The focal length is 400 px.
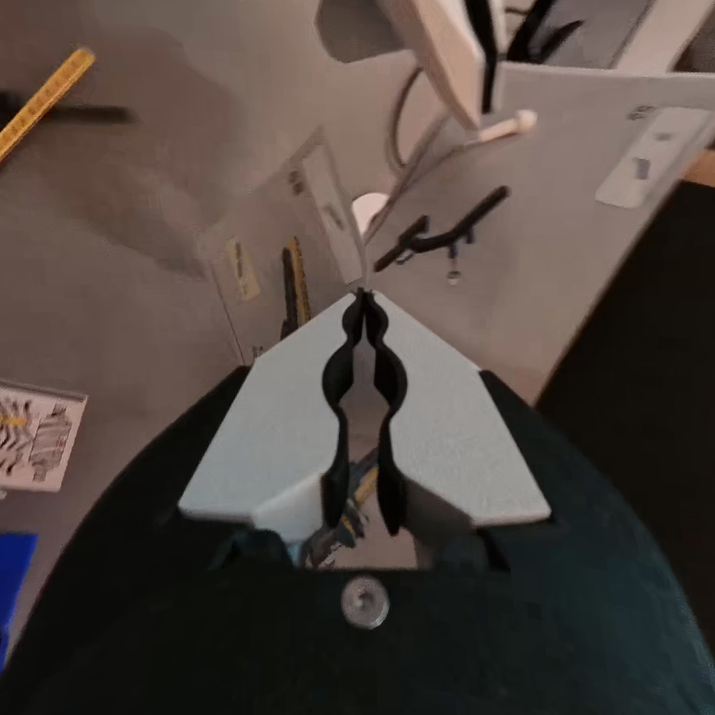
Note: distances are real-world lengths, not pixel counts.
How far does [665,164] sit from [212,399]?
0.18m

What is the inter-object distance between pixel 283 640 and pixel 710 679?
5.1cm

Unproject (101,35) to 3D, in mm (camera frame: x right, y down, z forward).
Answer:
(-172, -218, 254)

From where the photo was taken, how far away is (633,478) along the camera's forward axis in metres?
0.16

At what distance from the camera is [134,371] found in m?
0.37

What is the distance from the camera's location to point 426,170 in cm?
20.9

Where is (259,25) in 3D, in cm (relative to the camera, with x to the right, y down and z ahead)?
(-7.3, -24.6, 27.5)

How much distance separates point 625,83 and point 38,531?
0.58 metres

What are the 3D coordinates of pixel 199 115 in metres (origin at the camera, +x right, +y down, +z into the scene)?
(-0.121, -0.186, 0.291)

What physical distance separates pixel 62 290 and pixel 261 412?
328mm

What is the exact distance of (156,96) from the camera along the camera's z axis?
0.28m

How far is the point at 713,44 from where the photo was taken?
1127 millimetres

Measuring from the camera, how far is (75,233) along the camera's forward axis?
304mm

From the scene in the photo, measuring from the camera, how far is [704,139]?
0.14 metres

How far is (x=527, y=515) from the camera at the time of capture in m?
0.07

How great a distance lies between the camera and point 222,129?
11.79 inches
